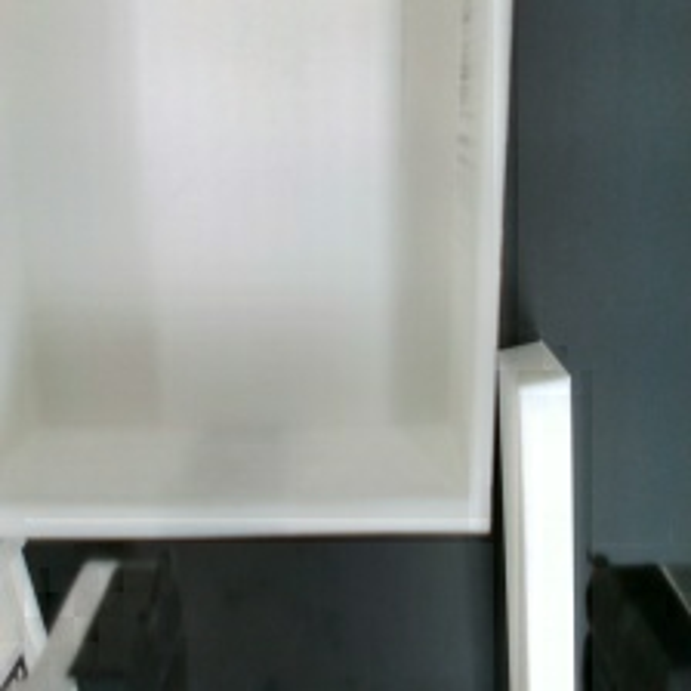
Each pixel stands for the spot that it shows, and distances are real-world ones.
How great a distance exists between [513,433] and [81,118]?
20.0cm

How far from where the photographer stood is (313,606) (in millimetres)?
245

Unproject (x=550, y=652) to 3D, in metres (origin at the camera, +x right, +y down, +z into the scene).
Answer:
(0.087, 0.077, 0.213)

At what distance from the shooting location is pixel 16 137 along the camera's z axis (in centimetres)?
20.9

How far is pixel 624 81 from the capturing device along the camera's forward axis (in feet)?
0.68

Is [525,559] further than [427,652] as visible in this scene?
No

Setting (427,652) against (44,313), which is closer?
(44,313)

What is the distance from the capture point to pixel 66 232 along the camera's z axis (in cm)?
21.5

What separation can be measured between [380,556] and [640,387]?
130 millimetres

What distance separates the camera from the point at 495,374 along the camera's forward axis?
0.744 ft

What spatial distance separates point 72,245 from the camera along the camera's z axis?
215 millimetres

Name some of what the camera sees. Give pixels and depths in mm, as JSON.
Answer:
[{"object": "side wall", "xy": [535, 464], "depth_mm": 200}]

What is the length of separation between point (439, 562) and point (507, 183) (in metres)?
0.11

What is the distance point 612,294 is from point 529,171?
5.1 cm

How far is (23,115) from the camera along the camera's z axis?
208 mm

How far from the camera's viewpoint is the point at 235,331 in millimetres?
219

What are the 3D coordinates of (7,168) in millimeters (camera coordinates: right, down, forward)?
(-148, -42, 210)
